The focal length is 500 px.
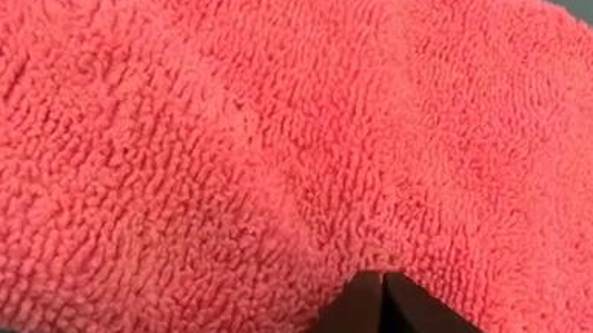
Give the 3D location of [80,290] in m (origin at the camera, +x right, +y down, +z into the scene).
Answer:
(-0.037, 0.021, 0.086)

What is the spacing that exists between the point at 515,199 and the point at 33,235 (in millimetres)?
111

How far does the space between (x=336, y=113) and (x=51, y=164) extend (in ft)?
0.195

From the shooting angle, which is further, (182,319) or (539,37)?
(539,37)

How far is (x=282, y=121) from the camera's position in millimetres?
112

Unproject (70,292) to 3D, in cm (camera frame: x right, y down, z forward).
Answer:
(-3.8, 2.1, 8.5)

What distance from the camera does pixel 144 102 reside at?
10.0 centimetres

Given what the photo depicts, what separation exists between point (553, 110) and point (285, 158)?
0.085 m

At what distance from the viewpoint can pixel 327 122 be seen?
0.115 metres

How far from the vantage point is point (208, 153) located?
0.331ft

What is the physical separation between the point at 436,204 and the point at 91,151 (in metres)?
0.075

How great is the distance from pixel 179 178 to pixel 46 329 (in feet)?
0.113

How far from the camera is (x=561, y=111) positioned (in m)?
0.142

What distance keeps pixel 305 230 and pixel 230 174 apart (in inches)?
0.77

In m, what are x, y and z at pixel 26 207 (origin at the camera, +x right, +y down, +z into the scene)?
(-0.046, 0.007, 0.087)

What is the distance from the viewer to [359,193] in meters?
0.111

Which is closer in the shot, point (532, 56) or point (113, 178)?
point (113, 178)

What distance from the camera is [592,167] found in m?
0.141

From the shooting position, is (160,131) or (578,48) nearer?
(160,131)

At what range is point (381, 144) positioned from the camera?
4.60 inches

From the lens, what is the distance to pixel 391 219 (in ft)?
0.368
